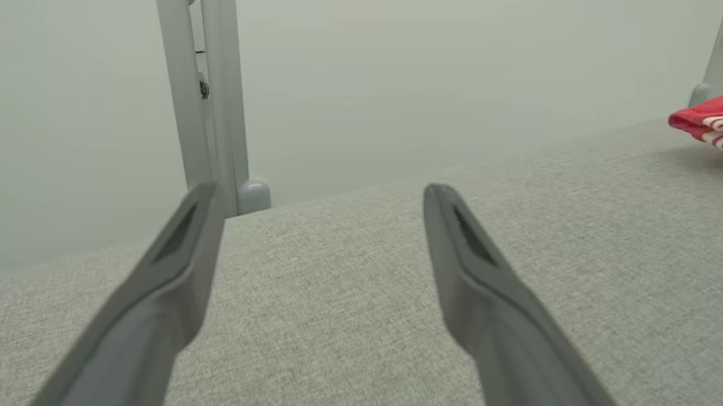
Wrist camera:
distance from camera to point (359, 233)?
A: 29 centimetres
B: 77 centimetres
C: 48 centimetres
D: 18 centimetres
A: 29 centimetres

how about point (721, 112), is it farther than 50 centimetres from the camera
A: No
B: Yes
A: No

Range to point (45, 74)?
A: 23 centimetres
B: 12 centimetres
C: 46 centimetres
C: 46 centimetres

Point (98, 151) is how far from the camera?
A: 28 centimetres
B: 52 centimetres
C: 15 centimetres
B: 52 centimetres

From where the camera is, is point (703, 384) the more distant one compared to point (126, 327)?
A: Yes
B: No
A: Yes

